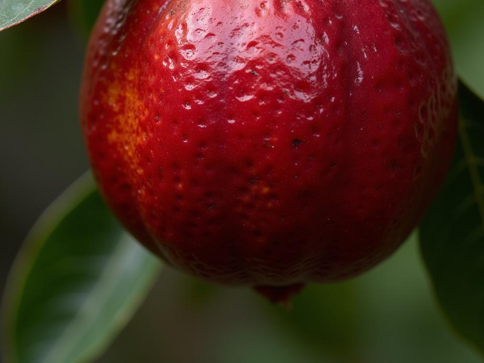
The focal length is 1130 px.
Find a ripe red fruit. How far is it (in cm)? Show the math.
Location: (268, 108)
Edge pixels: (81, 103), (455, 116)
Apparent span = sqrt((455 - 81)**2 + (116 - 103)**2) = 374 px
Physical span ~ 5.3 cm
Depth = focal length * physical span / apparent span = 1130 * 5.3 / 374 = 16.0 cm
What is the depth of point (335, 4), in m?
0.16
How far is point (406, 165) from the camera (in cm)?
16.1
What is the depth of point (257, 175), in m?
0.15
